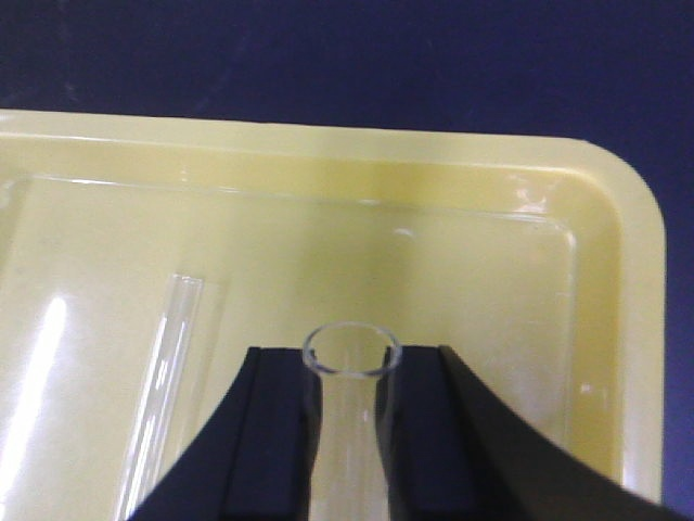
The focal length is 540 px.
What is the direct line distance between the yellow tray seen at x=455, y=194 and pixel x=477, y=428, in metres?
approximately 0.152 metres
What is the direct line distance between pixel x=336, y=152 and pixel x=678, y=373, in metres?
approximately 0.155 metres
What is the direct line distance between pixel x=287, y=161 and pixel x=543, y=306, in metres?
approximately 0.121 metres
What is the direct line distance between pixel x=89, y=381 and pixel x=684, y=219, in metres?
approximately 0.267 metres
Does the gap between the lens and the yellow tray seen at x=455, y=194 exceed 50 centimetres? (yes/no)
no
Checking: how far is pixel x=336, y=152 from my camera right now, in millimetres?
approximately 219 millimetres
